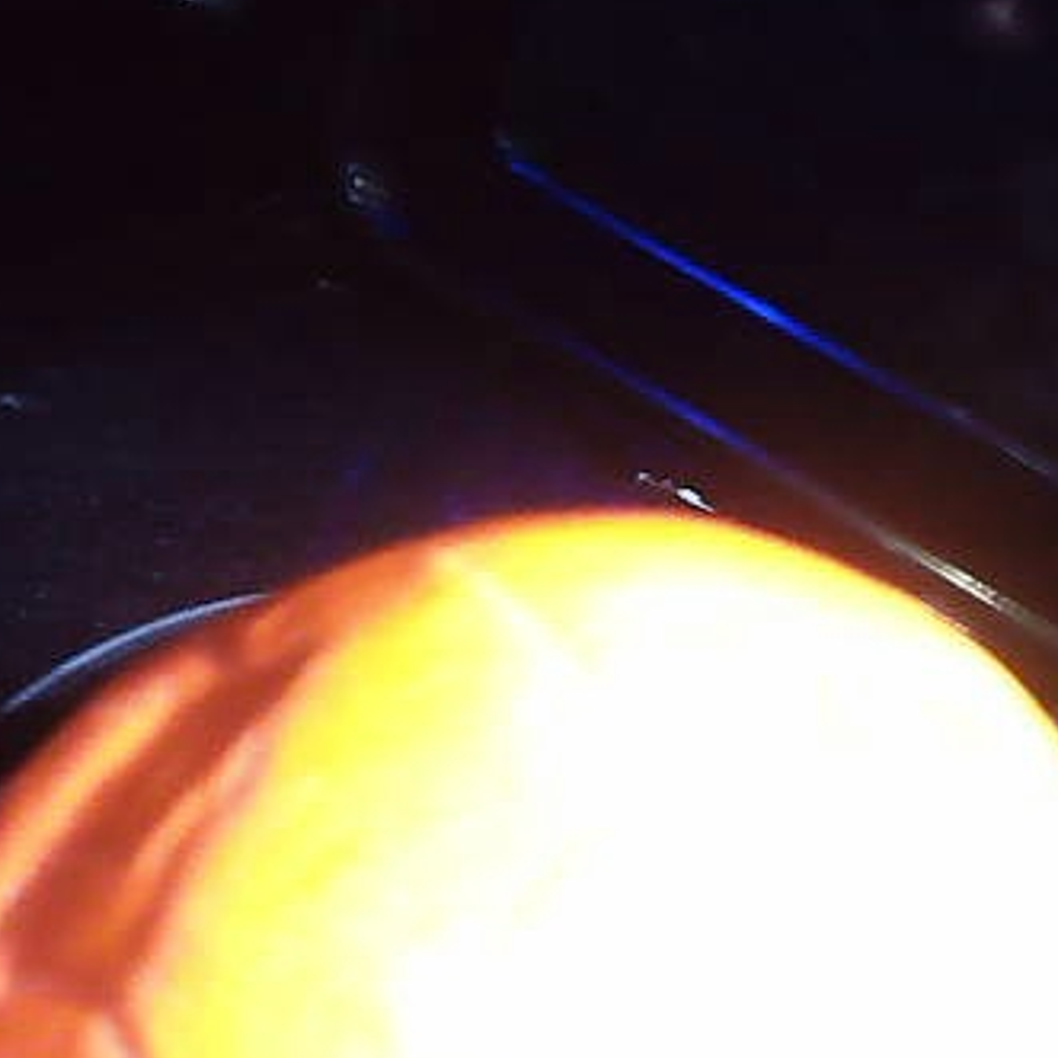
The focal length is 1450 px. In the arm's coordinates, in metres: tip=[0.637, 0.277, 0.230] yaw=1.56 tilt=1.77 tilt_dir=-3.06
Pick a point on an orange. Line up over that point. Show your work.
Orange: pixel (557, 848)
Spot straight below the gripper: (598, 928)
Offset right in the image ≈ -0.008 m
Offset up in the image ≈ -0.018 m, after correcting for the viewing angle (in raw pixels, the point is above the landing spot)
Image right, in the arm's axes = (cos(yaw), sin(yaw)) = (cos(1.56), sin(1.56)) = (0.011, 1.000)
Image up, in the arm's axes = (-sin(yaw), cos(yaw)) = (-1.000, 0.011)
Move = offset right · image right + offset up · image up = -0.008 · (0.011, 1.000) + (-0.018) · (-1.000, 0.011) = (0.018, -0.008) m
Target = tip + move = (0.637, 0.277) + (0.018, -0.008) = (0.655, 0.269) m
Length of the move = √(0.018² + (-0.008)²) = 0.01970 m
Lined up already (within 0.02 m)? 0.01970 < 0.02, so yes
